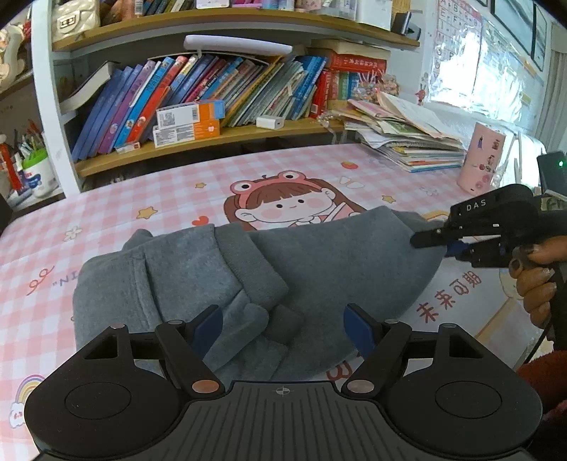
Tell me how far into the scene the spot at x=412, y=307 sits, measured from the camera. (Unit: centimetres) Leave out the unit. 26
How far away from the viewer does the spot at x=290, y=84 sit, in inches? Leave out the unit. 23
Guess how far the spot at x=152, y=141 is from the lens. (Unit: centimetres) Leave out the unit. 52
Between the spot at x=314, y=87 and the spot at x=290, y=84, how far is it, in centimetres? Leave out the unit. 7
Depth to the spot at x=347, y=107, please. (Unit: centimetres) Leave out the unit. 67
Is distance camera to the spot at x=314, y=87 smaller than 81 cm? Yes
